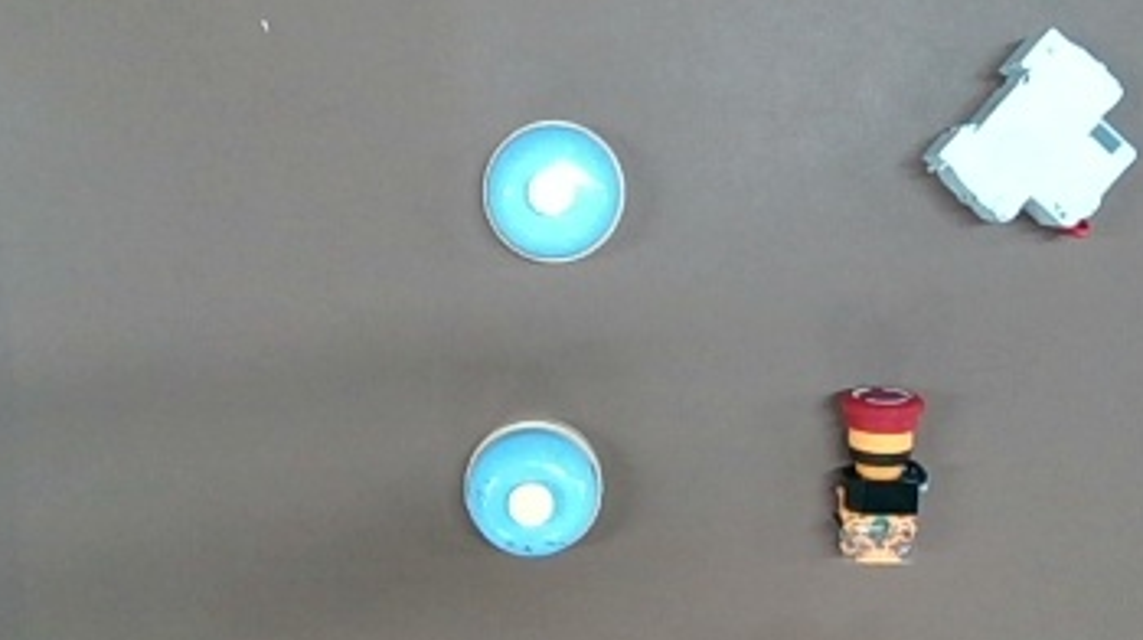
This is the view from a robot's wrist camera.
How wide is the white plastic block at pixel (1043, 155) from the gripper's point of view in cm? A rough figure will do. 8 centimeters.
